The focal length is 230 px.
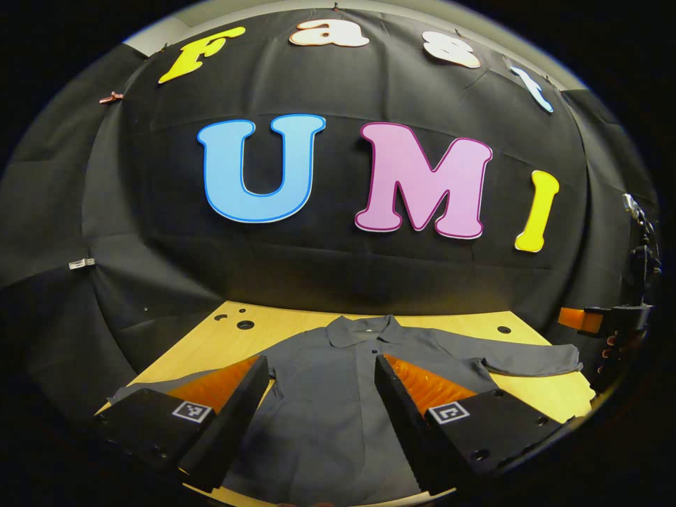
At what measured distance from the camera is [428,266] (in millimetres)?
556

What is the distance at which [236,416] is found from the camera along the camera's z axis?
73 millimetres

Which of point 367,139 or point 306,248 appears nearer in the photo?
point 367,139

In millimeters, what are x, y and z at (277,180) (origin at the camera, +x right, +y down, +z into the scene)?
(-136, -190, 476)

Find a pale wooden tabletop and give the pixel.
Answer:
(534, 394)

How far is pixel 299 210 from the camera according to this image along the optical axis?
1.664 feet

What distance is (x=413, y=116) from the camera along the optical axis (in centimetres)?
41.5

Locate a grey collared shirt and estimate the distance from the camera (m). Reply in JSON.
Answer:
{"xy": [332, 394], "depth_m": 0.337}

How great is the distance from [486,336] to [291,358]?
0.540 m

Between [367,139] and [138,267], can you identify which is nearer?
[367,139]

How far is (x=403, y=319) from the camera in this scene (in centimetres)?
63.1

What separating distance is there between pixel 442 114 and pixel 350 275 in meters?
0.533

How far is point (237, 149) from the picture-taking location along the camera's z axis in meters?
0.445

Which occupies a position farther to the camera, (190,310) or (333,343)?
(190,310)

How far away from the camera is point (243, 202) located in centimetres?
49.2

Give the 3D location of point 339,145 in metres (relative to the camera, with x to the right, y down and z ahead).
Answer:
(0.007, -0.272, 0.448)

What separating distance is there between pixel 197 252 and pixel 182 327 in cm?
34.2

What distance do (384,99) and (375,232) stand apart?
1.223ft

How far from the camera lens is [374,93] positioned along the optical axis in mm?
398
